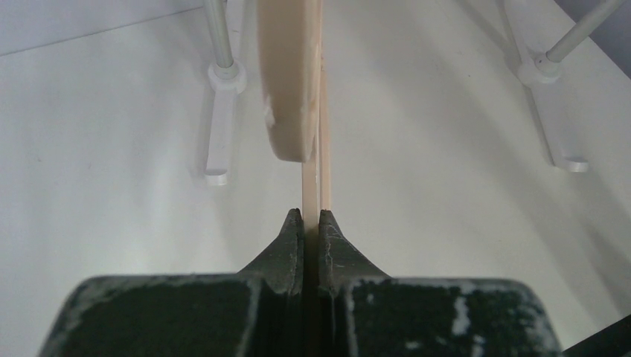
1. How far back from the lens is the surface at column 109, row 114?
~48.5 centimetres
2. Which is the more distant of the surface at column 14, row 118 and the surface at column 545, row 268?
the surface at column 14, row 118
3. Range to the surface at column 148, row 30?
~55.2 centimetres
